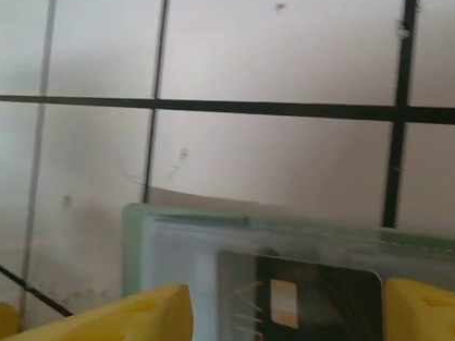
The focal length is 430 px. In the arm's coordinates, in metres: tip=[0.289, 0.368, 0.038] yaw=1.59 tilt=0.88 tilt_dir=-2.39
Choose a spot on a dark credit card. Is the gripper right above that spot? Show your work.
Dark credit card: at (304, 321)
Going straight down, the gripper lands at: (335, 290)
Offset right in the image ~ -0.010 m
Offset up in the image ~ -0.009 m
Image right, in the arm's axes = (cos(yaw), sin(yaw)) = (cos(1.59), sin(1.59)) = (-0.019, 1.000)
Image up, in the arm's axes = (-sin(yaw), cos(yaw)) = (-1.000, -0.019)
Move = offset right * image right + offset up * image up = -0.010 * (-0.019, 1.000) + (-0.009) * (-1.000, -0.019) = (0.009, -0.010) m
Goal = tip + move = (0.289, 0.368) + (0.009, -0.010) = (0.298, 0.358) m
Length of the move = sqrt(0.009**2 + (-0.010)**2) = 0.013 m
Lined up (within 0.02 m)? 0.013 < 0.02, so yes
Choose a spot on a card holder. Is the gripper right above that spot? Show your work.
Card holder: at (179, 220)
Going straight down, the gripper lands at: (335, 290)
Offset right in the image ~ -0.055 m
Offset up in the image ~ 0.018 m
Image right, in the arm's axes = (cos(yaw), sin(yaw)) = (cos(1.59), sin(1.59)) = (-0.019, 1.000)
Image up, in the arm's axes = (-sin(yaw), cos(yaw)) = (-1.000, -0.019)
Move = offset right * image right + offset up * image up = -0.055 * (-0.019, 1.000) + 0.018 * (-1.000, -0.019) = (-0.017, -0.055) m
Goal = tip + move = (0.289, 0.368) + (-0.017, -0.055) = (0.272, 0.313) m
Length of the move = sqrt((-0.017)**2 + (-0.055)**2) = 0.058 m
Lined up (within 0.02 m)? 0.058 >= 0.02, so no
